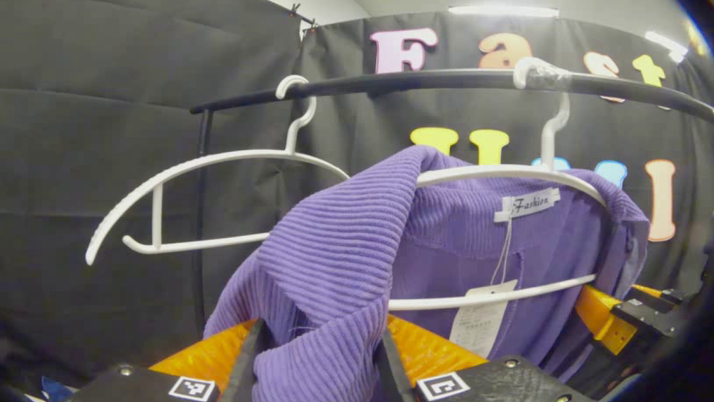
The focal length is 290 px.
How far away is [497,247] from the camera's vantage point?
0.173 m

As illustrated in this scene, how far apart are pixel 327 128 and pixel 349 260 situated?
1.050 m

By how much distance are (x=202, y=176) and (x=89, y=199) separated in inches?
20.20

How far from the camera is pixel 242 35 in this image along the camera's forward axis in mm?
912

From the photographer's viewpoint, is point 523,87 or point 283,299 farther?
point 523,87

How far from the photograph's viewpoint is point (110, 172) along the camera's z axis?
578 mm

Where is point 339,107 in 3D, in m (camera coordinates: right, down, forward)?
(-0.065, -0.431, 1.082)

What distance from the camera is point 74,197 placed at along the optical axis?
0.487m

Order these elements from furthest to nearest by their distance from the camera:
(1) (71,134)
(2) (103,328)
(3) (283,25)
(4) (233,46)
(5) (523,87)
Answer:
1. (3) (283,25)
2. (4) (233,46)
3. (2) (103,328)
4. (1) (71,134)
5. (5) (523,87)

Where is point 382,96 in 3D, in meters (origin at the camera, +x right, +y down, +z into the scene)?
(0.114, -0.460, 1.034)

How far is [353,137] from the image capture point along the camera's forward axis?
1.069m

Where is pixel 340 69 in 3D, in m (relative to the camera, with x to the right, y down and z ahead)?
(-0.053, -0.644, 1.095)

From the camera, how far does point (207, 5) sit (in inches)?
29.18

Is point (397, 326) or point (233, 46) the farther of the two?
point (233, 46)

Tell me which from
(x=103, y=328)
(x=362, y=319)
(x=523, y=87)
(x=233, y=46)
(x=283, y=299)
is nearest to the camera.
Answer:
(x=362, y=319)

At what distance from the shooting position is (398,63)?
100.7 cm

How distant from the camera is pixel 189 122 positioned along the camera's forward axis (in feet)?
2.572

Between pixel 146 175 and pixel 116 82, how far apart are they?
0.362 m

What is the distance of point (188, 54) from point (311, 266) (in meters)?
1.050

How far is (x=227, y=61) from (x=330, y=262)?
3.646 feet

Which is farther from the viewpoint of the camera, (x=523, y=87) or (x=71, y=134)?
(x=71, y=134)

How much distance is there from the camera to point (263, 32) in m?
1.001

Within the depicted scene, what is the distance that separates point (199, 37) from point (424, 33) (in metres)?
0.920
